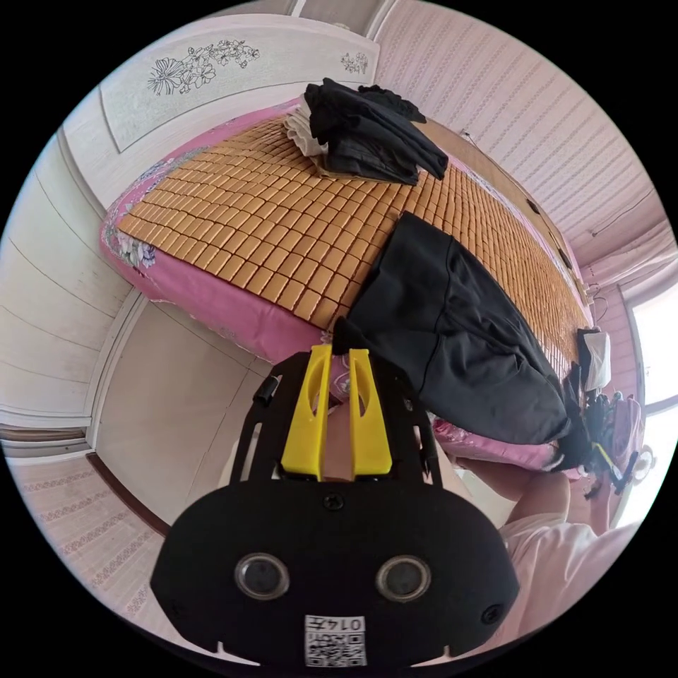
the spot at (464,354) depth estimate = 261 mm
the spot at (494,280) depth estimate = 321 mm
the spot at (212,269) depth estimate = 228 mm
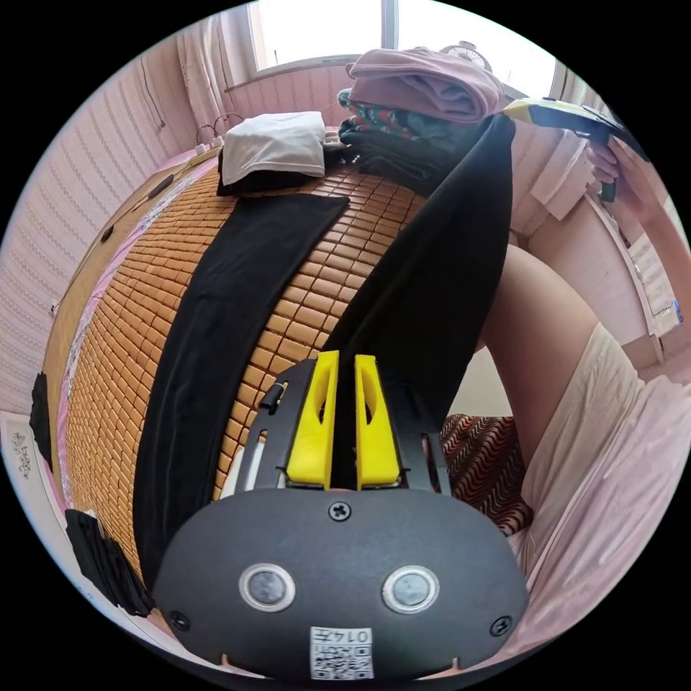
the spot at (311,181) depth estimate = 355 mm
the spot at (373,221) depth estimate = 308 mm
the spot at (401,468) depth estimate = 62 mm
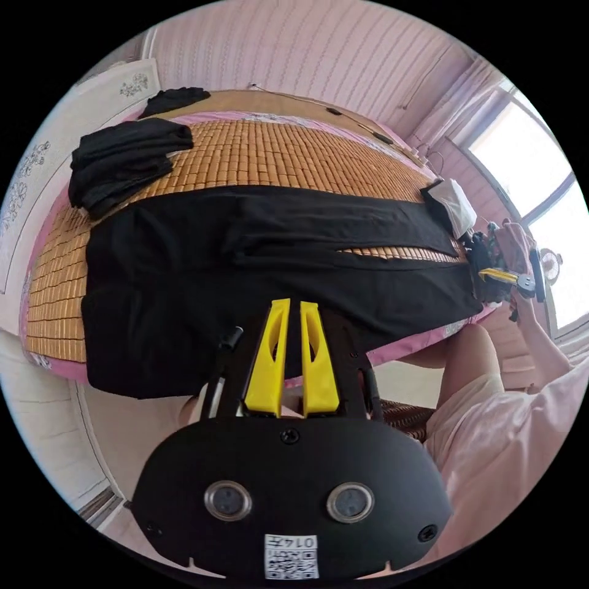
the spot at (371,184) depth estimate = 464 mm
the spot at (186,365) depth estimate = 193 mm
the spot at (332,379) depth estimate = 70 mm
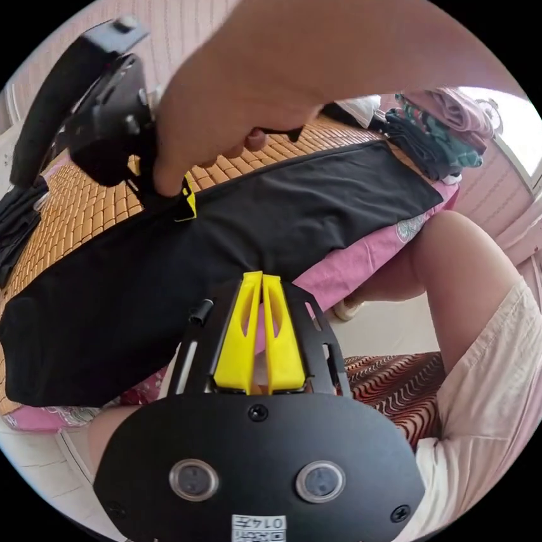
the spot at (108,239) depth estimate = 177 mm
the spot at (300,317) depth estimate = 87 mm
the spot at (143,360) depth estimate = 142 mm
